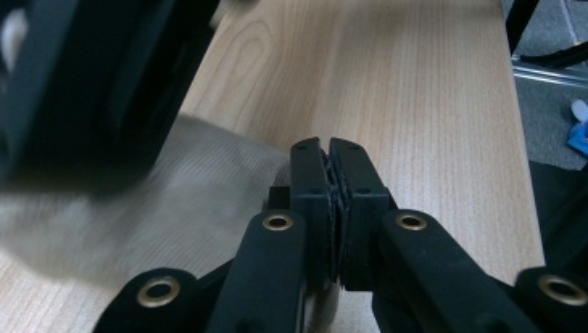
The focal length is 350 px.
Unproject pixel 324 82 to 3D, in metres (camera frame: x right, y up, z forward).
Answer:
(0.013, 0.035, 0.148)

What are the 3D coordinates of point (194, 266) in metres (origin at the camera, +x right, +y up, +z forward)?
(-0.027, -0.027, 0.095)

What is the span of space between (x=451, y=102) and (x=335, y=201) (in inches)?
3.47

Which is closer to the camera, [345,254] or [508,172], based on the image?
[345,254]

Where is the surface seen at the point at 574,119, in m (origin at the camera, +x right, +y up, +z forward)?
(0.644, 0.107, 0.788)

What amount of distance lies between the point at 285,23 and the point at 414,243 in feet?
0.446

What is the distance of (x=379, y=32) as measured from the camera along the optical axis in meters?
0.166

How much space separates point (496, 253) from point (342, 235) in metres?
0.062

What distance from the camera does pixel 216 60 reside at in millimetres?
154

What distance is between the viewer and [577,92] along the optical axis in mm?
825

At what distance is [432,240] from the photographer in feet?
0.216

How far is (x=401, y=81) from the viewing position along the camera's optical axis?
5.86 inches

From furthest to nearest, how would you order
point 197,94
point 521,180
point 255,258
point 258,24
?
point 258,24 > point 197,94 > point 521,180 > point 255,258

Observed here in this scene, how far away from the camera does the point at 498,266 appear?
10.7 centimetres

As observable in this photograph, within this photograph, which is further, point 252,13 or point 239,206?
point 252,13

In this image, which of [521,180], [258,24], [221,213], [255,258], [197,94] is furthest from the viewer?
[258,24]

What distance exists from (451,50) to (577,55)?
0.851 metres

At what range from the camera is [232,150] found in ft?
0.348

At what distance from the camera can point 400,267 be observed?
0.208ft

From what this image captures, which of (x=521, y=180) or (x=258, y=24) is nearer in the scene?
(x=521, y=180)

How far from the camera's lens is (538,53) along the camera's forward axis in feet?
2.897

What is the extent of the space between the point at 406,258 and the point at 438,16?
0.153 meters

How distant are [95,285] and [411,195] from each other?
10.3cm
